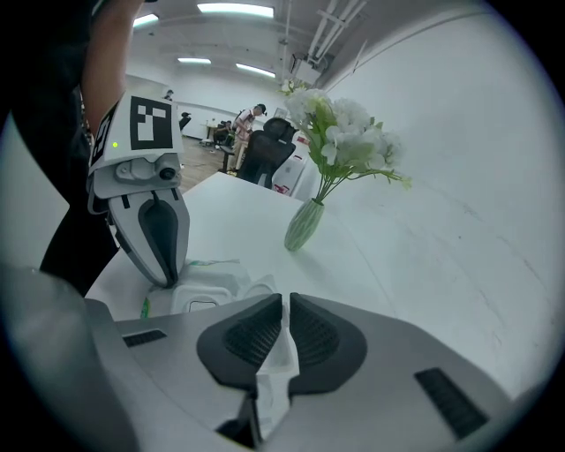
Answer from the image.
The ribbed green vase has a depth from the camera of 272 mm.
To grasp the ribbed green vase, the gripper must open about 56 mm.
